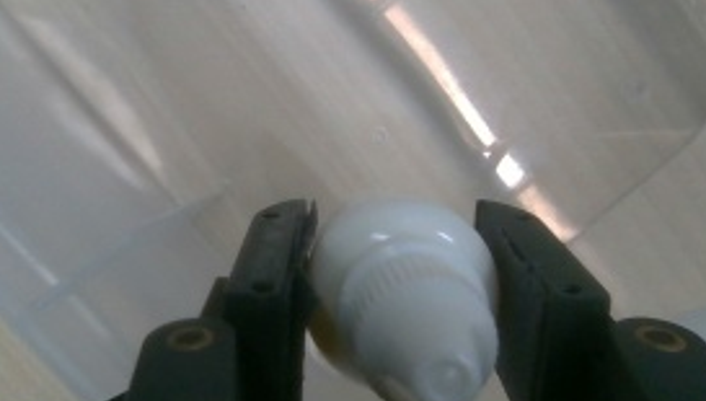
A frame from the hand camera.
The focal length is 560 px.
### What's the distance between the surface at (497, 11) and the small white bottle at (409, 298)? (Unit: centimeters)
about 14.5 cm

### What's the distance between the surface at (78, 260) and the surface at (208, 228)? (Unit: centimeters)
about 4.7 cm

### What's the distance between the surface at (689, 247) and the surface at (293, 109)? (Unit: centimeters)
about 15.2 cm

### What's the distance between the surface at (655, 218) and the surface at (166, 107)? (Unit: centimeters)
about 17.8 cm

